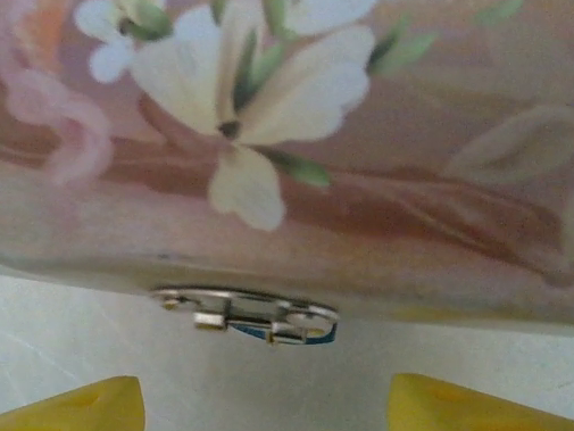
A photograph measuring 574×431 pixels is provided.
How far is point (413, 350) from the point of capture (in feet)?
0.395

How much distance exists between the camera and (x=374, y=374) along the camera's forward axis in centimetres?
12.1

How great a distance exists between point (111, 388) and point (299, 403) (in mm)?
59

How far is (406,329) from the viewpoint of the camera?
12.2 centimetres

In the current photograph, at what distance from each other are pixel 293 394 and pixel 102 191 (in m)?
0.093

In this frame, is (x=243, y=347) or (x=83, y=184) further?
(x=243, y=347)

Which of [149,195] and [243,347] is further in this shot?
[243,347]

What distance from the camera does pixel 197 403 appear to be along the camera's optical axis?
0.414 ft

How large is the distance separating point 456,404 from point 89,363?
0.108m

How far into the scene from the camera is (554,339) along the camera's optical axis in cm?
11.6

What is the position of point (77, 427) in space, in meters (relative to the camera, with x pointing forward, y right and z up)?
(0.066, -0.033, -0.033)

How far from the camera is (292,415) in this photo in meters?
0.122

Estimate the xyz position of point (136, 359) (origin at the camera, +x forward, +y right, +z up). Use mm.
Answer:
(131, -45, -44)

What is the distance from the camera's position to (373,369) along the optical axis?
121mm

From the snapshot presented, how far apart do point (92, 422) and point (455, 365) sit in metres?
0.090

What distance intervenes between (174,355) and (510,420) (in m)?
0.091

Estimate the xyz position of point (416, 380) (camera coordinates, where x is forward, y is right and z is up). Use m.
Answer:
(0.085, 0.024, -0.031)

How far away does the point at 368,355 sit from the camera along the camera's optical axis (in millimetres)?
122

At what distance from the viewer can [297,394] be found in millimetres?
123

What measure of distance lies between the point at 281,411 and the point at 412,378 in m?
0.050
